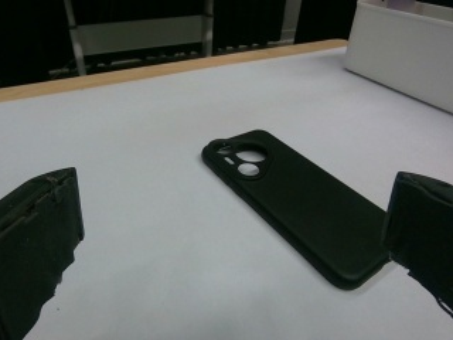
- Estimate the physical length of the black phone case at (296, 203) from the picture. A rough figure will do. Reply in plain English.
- Along its longest axis, the black phone case at (296, 203) measures 163 millimeters.
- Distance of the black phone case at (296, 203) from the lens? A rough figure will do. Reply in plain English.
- The z-distance from the camera to the black phone case at (296, 203) is 227 millimeters.
